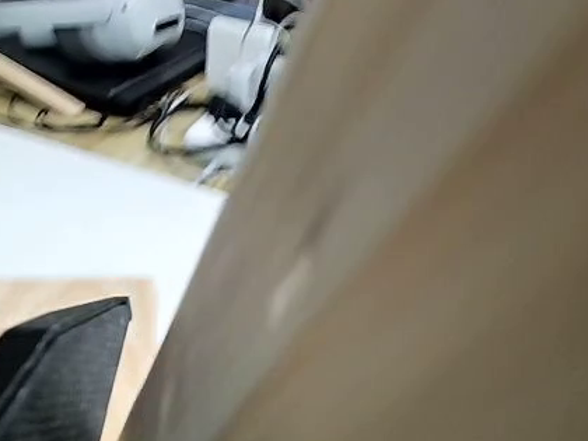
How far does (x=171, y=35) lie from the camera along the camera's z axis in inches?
24.27

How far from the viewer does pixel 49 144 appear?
17.60 inches

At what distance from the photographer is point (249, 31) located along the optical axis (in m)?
0.537

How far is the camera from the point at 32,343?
62 mm

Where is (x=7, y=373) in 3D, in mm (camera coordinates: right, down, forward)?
(-42, 22, 57)

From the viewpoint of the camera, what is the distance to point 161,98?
1.949 feet

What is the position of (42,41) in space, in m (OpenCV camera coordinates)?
(-0.339, -0.239, 0.585)

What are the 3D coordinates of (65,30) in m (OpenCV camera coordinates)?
(-0.287, -0.236, 0.548)

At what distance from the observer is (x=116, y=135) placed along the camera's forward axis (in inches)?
19.83

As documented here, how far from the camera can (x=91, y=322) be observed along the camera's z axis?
0.077 metres

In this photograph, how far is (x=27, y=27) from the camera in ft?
1.868

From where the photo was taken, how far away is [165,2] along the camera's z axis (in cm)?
58.9
